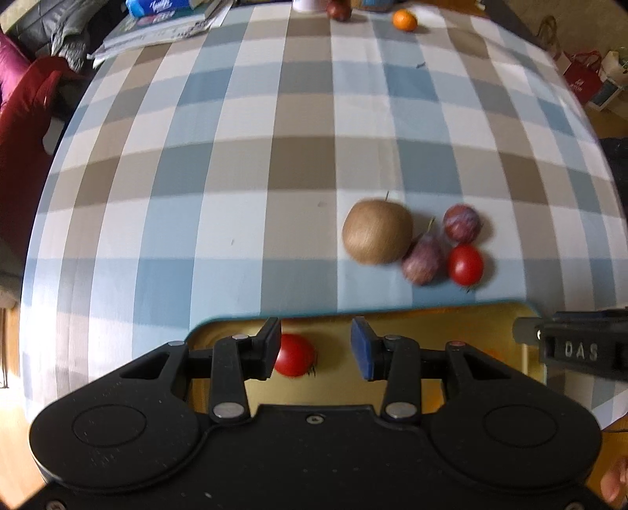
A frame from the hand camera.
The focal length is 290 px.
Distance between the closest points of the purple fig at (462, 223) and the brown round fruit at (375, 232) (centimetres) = 4
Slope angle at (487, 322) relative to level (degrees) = 8
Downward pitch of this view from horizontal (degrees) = 76
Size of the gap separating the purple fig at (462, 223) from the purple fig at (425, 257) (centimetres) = 2
